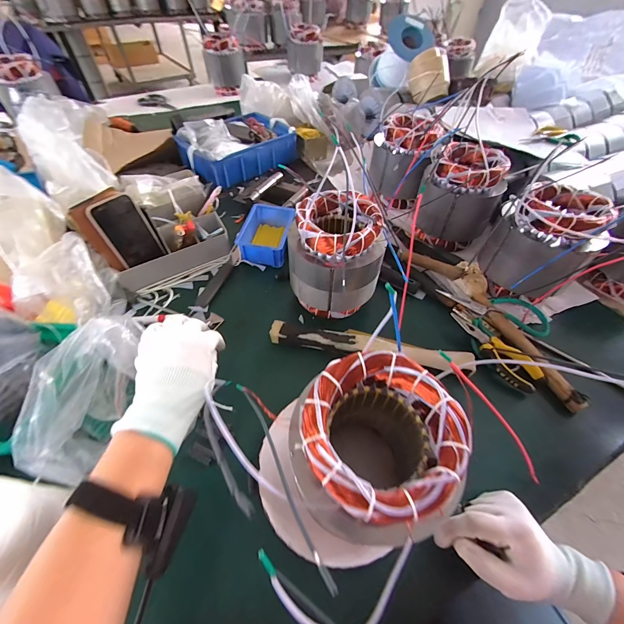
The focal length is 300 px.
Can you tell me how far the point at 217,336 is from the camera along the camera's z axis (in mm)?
396

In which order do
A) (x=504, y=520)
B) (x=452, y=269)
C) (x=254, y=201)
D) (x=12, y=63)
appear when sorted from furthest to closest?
(x=12, y=63) → (x=254, y=201) → (x=452, y=269) → (x=504, y=520)

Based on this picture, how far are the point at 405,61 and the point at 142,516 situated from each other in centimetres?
130.1

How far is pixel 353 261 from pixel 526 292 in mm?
365

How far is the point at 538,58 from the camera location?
3.481 ft

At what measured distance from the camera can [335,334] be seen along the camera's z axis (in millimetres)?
497

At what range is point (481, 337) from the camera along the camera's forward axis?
0.488 m

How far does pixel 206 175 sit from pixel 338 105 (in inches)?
20.96

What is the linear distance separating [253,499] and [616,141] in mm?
1406

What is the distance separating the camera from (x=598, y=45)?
0.866 meters

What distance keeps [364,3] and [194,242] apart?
2417 millimetres

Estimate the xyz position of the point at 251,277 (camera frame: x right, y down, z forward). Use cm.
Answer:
(-12.3, -7.1, 61.1)

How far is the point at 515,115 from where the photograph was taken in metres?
0.859

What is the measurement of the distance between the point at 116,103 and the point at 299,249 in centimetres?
131.1

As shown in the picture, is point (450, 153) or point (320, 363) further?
point (450, 153)

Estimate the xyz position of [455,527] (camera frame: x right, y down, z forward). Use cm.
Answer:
(14.6, 21.9, 30.4)

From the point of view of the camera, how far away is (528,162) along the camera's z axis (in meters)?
0.701

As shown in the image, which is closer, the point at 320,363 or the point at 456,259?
the point at 320,363

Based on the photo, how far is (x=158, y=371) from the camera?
1.060ft

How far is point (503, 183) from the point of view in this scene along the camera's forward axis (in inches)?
23.77

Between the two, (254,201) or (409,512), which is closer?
(409,512)

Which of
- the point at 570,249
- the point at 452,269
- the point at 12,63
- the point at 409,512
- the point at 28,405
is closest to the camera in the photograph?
the point at 409,512

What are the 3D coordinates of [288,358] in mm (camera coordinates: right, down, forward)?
(-40, 78, 502)
